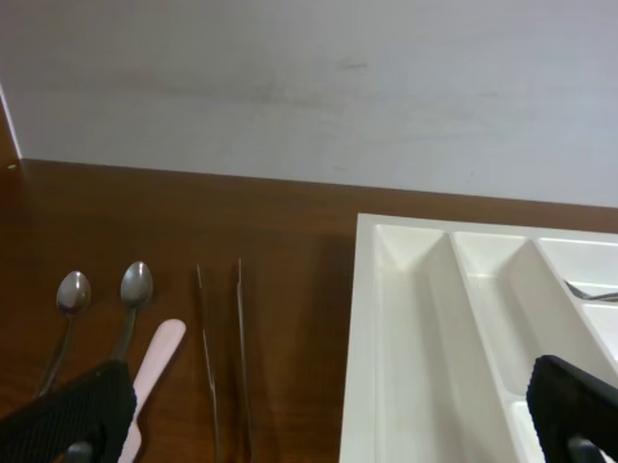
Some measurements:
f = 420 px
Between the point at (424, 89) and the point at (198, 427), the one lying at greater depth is the point at (424, 89).
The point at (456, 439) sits 266 millimeters from the camera.
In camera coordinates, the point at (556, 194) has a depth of 580 millimeters.
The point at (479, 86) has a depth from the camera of 529 millimeters.
